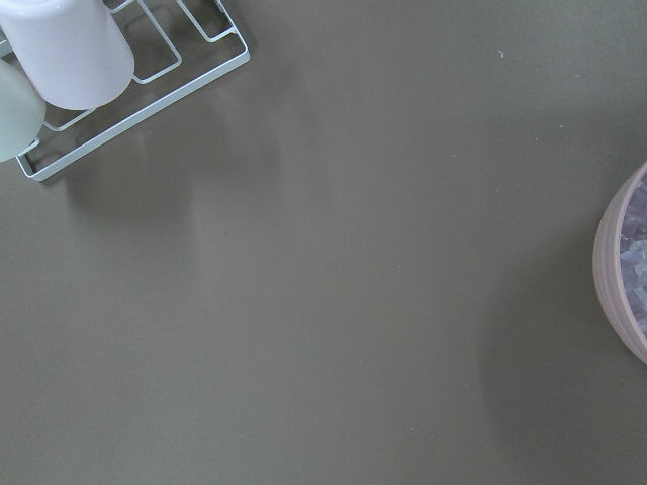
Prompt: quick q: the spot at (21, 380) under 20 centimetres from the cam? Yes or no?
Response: no

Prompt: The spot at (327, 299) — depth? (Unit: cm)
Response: 40.5 centimetres

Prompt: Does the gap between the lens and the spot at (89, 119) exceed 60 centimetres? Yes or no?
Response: no

